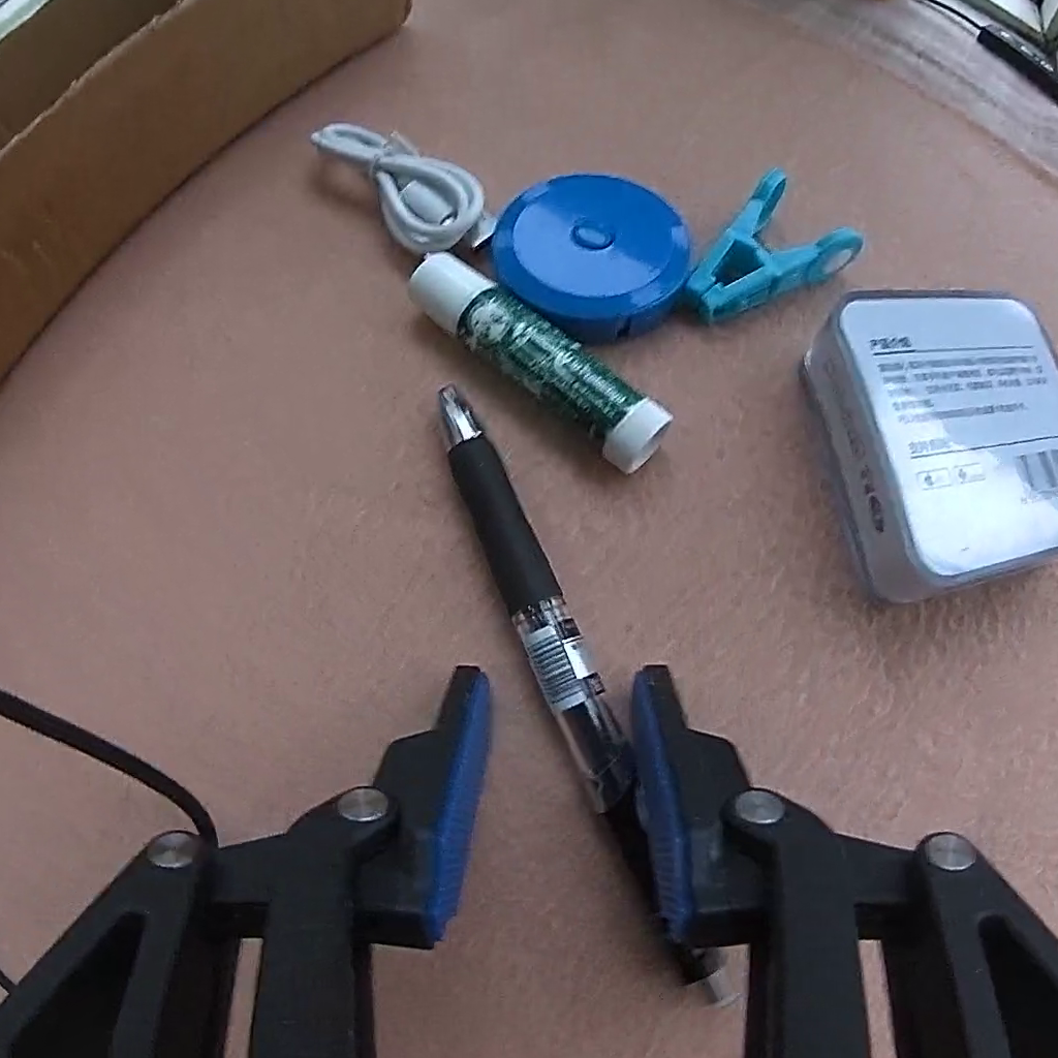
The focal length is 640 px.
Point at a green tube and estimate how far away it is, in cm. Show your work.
Position in the image: (541, 361)
Endpoints: (517, 383), (559, 329)
Size in the image = √((559 - 517)² + (383 - 329)²) = 68 px
True size ≈ 1.5 cm
Depth = focal length × true size / size in the image = 640 × 1.5 / 68 = 14.1 cm
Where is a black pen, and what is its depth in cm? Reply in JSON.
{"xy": [519, 573], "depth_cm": 12.6}
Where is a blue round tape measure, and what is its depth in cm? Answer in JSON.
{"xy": [592, 251], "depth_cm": 14.4}
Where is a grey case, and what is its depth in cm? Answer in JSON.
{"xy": [958, 433], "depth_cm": 11.8}
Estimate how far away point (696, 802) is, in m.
0.08
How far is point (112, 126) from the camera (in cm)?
12.7
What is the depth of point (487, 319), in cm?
13.7
